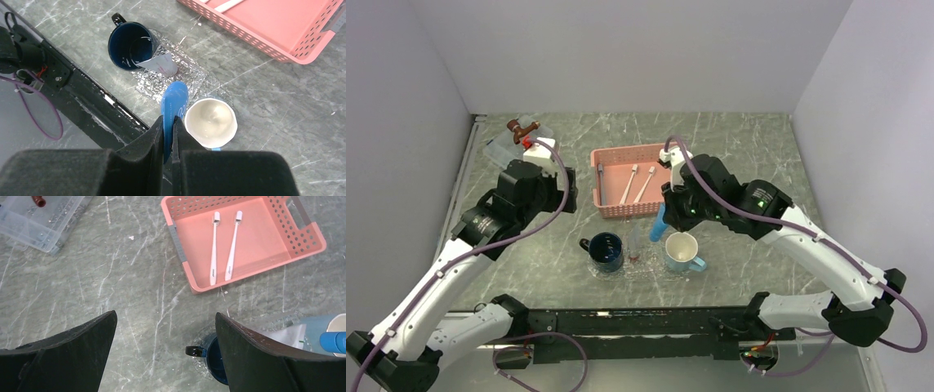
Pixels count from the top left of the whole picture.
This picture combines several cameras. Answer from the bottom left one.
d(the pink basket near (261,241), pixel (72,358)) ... 18.7 inches
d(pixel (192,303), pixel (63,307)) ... 11.2 inches
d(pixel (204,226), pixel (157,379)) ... 14.5 inches
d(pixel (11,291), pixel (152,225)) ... 13.8 inches
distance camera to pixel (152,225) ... 17.0 inches
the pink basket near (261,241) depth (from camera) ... 17.3 inches
